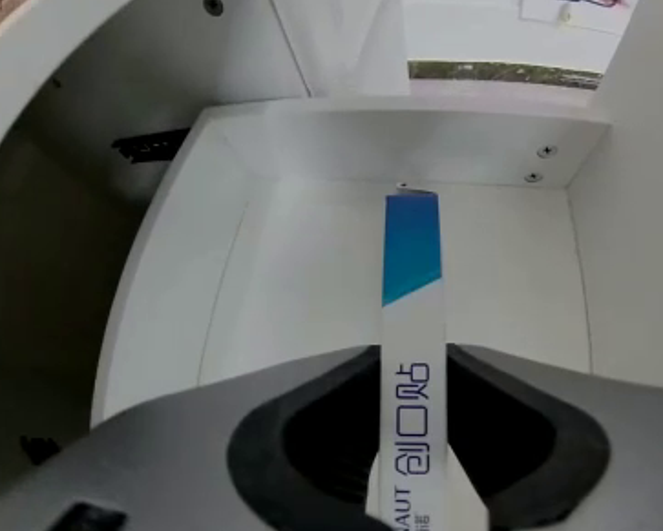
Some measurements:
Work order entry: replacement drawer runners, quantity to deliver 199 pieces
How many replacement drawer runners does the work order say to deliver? The work order says to deliver 199 pieces.
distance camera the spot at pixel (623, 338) It's about 10.8 cm away.
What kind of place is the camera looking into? An open white drawer
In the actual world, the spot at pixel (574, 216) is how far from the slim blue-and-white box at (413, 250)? Approximately 17.2 cm.
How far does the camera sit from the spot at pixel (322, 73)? It's about 17.9 cm away.
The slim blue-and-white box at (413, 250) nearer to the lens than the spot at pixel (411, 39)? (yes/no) Yes.
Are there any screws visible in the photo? Yes, screw heads can be seen in the white panel.
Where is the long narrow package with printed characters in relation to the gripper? Between the gripper's jaws
